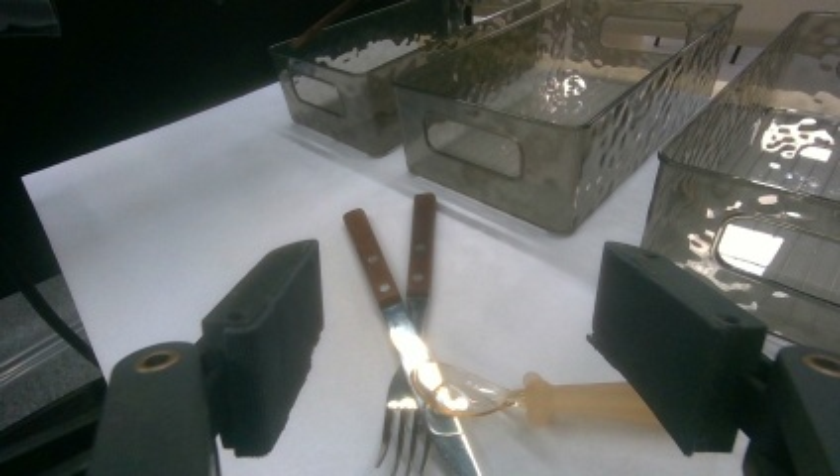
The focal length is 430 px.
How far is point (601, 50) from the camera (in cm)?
44.8
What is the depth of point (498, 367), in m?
0.21
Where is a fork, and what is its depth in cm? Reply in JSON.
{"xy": [401, 403], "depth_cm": 20.0}
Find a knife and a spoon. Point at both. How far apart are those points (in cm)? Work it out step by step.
Knife: at (446, 433), depth: about 18.8 cm
Spoon: at (458, 393), depth: about 20.0 cm
Difference across the image: about 1.4 cm
Depth difference = 20.0 - 18.8 = 1.2 cm
Distance = sqrt(difference across the image^2 + depth difference^2) = sqrt(1.4^2 + 1.2^2) = 1.8 cm
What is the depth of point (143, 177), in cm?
41.5
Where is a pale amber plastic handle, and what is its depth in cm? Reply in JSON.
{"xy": [593, 401], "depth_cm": 17.8}
